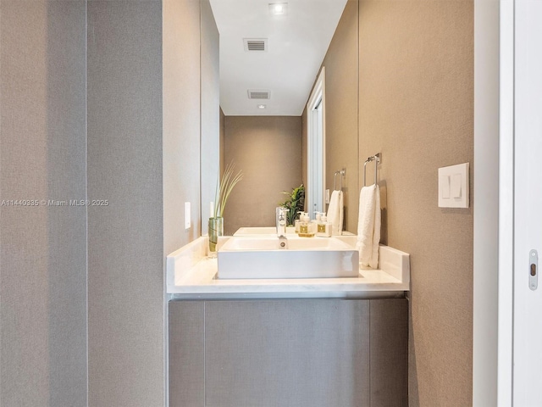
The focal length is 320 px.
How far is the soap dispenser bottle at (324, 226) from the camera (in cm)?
179.4
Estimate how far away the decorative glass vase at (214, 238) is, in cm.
155.9
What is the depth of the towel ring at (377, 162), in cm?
136.9
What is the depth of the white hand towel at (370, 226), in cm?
130.4
